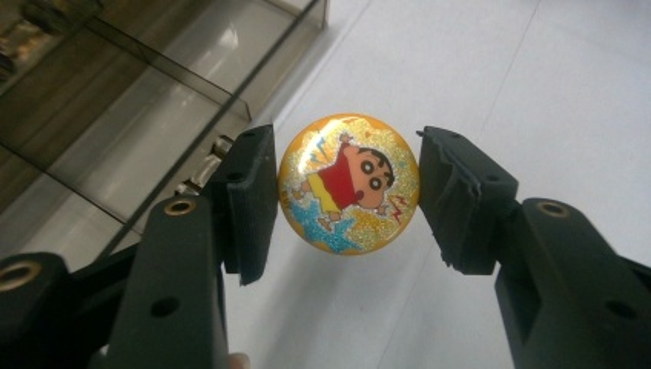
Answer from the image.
Question: closest to cam between the spot at pixel (x=338, y=334) and the spot at pixel (x=208, y=97)? Reply in plain English.
Answer: Of the spot at pixel (x=338, y=334) and the spot at pixel (x=208, y=97), the one in front from the camera's view is the spot at pixel (x=338, y=334).

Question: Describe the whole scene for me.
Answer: A dark two-jawed gripper is holding a round, shiny object decorated with a cartoon character in a red top and yellow shorts. Below it is a pale, smooth surface with faint lines. At the upper left there is a clear, see-through structure with straight edges.

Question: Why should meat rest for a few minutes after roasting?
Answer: So it keeps more of its juices when cut.

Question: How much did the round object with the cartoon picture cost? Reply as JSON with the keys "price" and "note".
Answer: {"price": null, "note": "The price can't be told from the photo."}

Question: Measure the straight-line distance from the round orange glitter badge seen at (x=350, y=185) to the spot at pixel (x=208, y=97). Answer in mm. Reply in plain English.
Answer: The straight-line distance between the round orange glitter badge seen at (x=350, y=185) and the spot at pixel (x=208, y=97) is 110mm.

Question: Can you tell how far the round orange glitter badge seen at (x=350, y=185) is from the camera (mm)? Reply in plain English.
Answer: By my estimate, the round orange glitter badge seen at (x=350, y=185) is 98mm from the camera.

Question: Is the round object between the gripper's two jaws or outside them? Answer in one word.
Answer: Between

Question: Range to the spot at pixel (x=367, y=89) (mm)? Reply in plain English.
Answer: Along the camera's viewing axis, the spot at pixel (x=367, y=89) is 178mm out.

